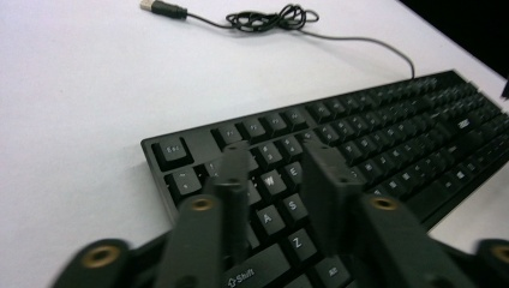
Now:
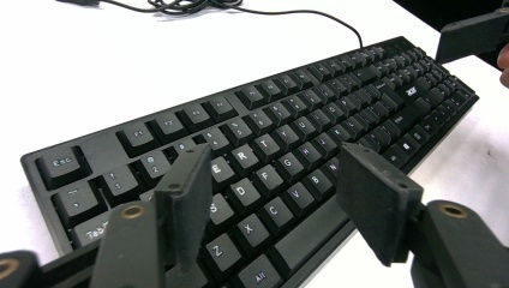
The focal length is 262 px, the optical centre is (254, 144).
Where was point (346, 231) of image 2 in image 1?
hidden
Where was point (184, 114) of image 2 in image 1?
[265, 121]
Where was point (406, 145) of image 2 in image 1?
[460, 174]
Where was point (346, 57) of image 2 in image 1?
[402, 84]
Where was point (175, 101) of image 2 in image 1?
[250, 109]
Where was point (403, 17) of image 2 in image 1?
[456, 51]
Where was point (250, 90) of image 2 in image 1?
[319, 106]
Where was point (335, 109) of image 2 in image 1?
[393, 132]
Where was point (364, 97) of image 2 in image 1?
[419, 124]
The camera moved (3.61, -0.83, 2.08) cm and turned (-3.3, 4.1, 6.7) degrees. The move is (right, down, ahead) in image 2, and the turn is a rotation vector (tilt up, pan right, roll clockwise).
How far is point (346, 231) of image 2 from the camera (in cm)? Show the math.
In image 1: hidden, so can't triangulate
Depth by eye ≈ 15.7 cm
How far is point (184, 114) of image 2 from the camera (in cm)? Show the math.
In image 1: (265, 121)
Lens distortion: small
Corrected for the turn = (265, 121) rotated by (3.3, -4.1, -6.7) degrees = (243, 106)
Parallax in x = 243 - 184 = 59 px
Pixels from centre = 243 - 254 = -11 px
Depth = (focal length × move right - pixels from centre × move ahead) / parallax = (262 × 3.61 - (-11) × 2.08) / 59 = (945.82 - (-22.88)) / 59 = 968.7 / 59 = 16.4 cm
